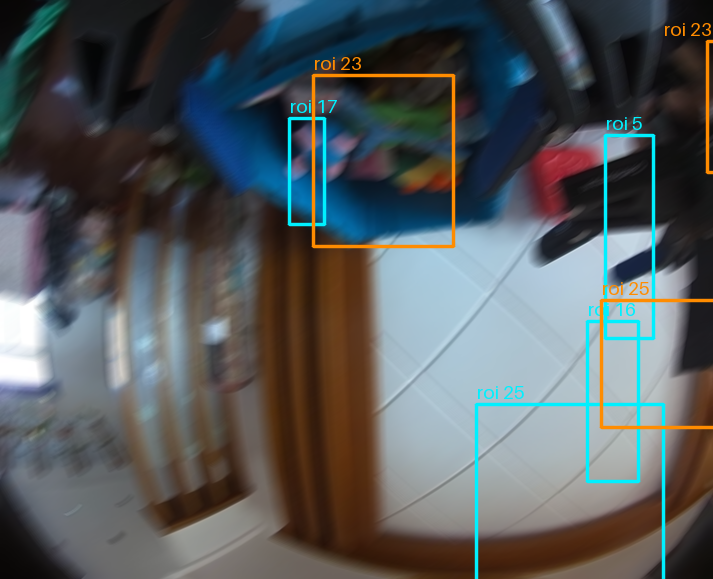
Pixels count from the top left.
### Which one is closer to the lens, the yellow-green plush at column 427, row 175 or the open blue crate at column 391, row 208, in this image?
The yellow-green plush.

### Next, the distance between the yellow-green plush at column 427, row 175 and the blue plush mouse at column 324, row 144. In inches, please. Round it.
11 in.

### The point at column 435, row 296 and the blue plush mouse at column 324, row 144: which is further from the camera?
The point at column 435, row 296.

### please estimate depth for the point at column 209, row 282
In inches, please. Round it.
46 in.

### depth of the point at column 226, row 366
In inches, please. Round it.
44 in.

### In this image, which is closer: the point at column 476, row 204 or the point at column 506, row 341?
The point at column 476, row 204.

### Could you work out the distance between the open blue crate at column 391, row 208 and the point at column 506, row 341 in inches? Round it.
23 in.

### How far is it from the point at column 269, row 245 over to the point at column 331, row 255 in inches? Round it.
13 in.

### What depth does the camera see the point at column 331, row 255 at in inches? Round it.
39 in.

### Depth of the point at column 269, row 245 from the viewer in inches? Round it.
44 in.

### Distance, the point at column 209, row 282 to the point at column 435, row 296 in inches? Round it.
40 in.

